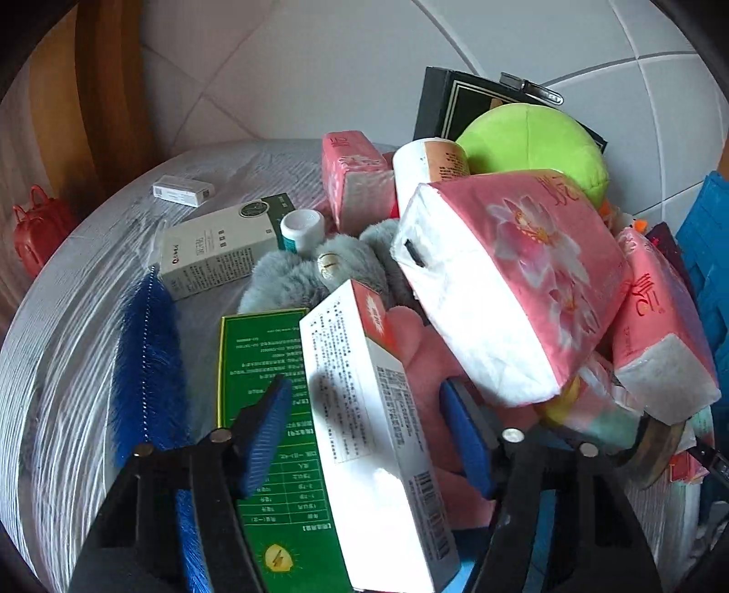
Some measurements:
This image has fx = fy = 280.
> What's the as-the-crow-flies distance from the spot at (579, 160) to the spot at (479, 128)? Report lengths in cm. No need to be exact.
8 cm.
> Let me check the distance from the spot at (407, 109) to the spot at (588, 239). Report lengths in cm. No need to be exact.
46 cm.
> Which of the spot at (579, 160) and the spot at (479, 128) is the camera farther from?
The spot at (479, 128).
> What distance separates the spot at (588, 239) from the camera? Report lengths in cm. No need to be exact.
9 cm.
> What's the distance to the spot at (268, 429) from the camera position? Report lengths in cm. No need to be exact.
8 cm.
